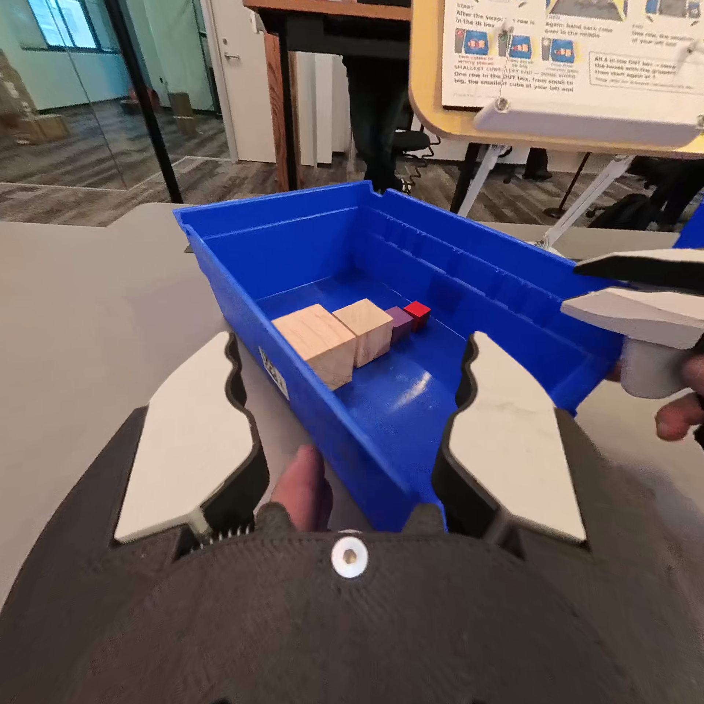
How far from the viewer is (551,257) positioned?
8.69 inches

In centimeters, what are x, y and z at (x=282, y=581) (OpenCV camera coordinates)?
(-1.1, 3.6, 4.6)

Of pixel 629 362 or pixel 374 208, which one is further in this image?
pixel 374 208

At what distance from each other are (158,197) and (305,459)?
3152 mm

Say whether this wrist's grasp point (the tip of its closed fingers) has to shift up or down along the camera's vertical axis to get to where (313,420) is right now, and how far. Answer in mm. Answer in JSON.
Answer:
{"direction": "down", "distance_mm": 49}

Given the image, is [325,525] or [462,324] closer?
[325,525]

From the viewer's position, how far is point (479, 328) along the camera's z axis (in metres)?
0.284

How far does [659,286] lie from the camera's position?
0.582 feet

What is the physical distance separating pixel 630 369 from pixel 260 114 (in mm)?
4216

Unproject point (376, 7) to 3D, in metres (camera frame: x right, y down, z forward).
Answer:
(0.087, -1.230, 1.053)

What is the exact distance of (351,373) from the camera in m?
0.243

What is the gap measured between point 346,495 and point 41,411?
233 mm

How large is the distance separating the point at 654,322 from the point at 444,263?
17.6 centimetres

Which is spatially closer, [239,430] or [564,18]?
[239,430]

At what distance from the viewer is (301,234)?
0.315 metres

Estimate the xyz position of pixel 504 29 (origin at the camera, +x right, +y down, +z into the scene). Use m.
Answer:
(0.144, -0.305, 0.279)

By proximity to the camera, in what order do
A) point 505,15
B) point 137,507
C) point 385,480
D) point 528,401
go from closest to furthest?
point 137,507 → point 528,401 → point 385,480 → point 505,15

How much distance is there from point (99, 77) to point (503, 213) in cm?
565.7

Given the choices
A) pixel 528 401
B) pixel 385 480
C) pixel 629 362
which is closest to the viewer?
pixel 528 401

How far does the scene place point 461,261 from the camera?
278 mm

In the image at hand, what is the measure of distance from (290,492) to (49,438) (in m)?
0.183

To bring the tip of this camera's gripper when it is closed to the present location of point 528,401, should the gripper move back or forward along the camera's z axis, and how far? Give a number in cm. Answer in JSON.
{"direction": "back", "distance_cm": 5.7}

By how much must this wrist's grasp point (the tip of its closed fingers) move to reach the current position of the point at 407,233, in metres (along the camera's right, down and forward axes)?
(0.058, -0.115, 0.170)

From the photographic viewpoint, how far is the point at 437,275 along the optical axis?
11.85 inches

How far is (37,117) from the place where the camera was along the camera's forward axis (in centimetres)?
355.9

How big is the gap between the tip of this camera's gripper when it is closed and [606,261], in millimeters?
173

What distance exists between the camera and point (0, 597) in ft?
0.475
